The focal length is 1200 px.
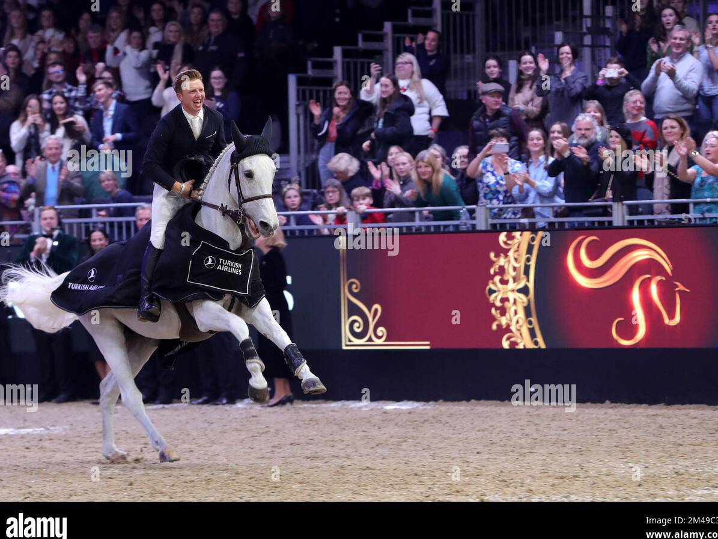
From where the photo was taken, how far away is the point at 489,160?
12.9 metres

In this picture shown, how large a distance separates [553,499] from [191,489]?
2468 mm

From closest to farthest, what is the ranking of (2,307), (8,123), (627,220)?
(627,220), (2,307), (8,123)

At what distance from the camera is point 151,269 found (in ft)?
29.0

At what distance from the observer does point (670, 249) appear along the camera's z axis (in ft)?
38.5

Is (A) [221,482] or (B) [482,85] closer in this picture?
(A) [221,482]

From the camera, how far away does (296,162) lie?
51.7 feet

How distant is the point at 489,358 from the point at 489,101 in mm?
2894

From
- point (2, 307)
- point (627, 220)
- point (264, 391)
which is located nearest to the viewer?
point (264, 391)

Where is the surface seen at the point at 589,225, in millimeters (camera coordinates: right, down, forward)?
(2380, -456, 12336)

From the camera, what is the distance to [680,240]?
11714 mm

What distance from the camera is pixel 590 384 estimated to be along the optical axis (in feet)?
39.9

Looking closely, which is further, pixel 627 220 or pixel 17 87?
pixel 17 87

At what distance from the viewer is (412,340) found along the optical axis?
12.8 meters

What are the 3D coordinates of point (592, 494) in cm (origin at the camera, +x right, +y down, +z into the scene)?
(147, 142, 756)

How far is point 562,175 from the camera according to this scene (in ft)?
41.1

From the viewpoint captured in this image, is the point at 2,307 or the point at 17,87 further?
the point at 17,87

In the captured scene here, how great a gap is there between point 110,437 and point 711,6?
9.44 metres

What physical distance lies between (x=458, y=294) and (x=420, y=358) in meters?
0.83

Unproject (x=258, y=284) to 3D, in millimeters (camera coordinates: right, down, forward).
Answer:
(-736, 108, 8786)

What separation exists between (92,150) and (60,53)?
2720 mm

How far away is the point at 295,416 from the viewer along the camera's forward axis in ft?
40.7
